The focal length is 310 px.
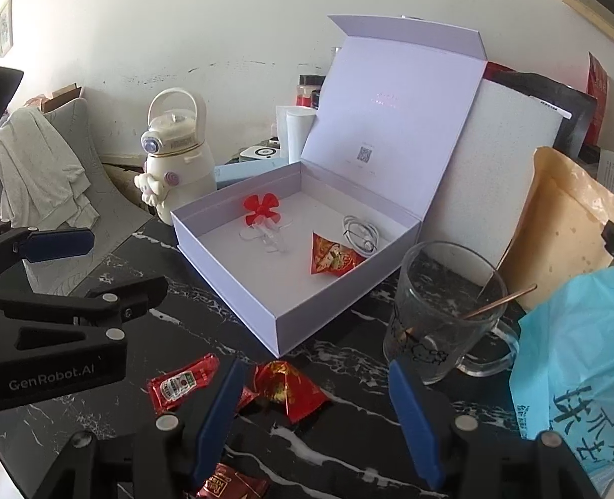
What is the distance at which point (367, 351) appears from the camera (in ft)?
0.939

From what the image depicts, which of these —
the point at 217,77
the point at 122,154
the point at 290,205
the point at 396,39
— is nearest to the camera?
the point at 396,39

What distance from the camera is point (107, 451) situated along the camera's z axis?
58mm

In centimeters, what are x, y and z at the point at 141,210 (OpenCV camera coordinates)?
(-57.1, -14.5, 96.0)

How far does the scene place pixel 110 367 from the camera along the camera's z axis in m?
0.091

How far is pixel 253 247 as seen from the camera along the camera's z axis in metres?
0.398

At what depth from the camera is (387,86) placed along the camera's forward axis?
0.368 metres

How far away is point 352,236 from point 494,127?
0.235 m

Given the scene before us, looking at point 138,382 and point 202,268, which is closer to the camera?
point 138,382

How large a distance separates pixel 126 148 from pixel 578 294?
1.207 metres

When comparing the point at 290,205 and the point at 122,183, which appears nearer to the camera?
the point at 290,205

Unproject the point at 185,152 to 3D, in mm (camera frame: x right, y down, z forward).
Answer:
(-156, -127, 366)

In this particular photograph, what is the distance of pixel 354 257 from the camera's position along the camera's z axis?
355 mm

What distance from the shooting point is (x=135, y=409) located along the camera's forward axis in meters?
0.226

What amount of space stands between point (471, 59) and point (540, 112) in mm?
104

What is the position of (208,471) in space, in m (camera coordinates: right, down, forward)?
(-0.027, 0.057, 0.063)

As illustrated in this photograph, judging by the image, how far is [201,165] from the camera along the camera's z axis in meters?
0.385

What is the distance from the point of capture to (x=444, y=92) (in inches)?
12.47

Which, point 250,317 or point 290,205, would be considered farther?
point 290,205

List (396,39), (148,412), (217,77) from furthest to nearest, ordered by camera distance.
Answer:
(217,77), (396,39), (148,412)

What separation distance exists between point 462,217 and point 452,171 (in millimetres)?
57

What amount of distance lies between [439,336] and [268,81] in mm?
638

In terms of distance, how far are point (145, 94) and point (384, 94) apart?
756 mm
